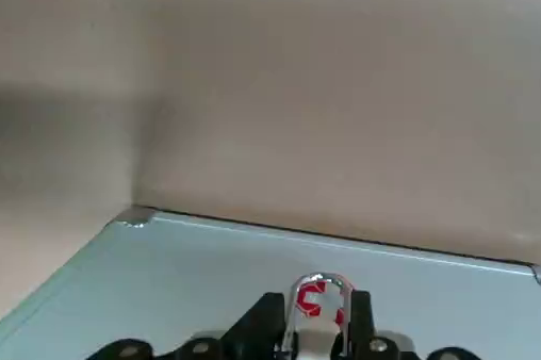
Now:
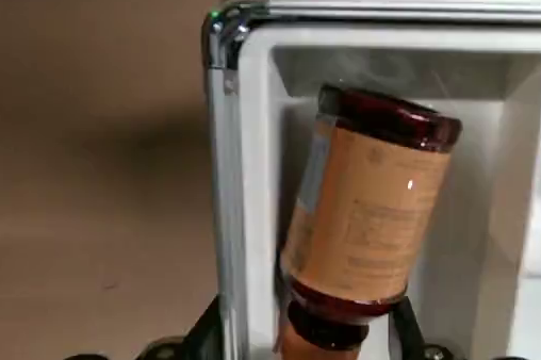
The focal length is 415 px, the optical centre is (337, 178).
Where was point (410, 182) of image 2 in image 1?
out of view
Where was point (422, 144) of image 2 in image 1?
out of view
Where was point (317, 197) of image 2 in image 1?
out of view
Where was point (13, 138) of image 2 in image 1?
out of view
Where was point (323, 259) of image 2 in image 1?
out of view
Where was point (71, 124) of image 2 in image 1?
out of view
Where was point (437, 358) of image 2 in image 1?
on the gripper
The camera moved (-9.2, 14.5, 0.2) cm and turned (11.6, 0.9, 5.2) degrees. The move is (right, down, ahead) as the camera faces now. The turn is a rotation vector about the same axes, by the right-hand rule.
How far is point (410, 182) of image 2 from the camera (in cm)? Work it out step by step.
In image 1: out of view, so can't triangulate
Depth ≈ 11.5 cm
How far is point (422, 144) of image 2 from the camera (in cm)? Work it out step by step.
In image 1: out of view, so can't triangulate
Depth ≈ 11.2 cm
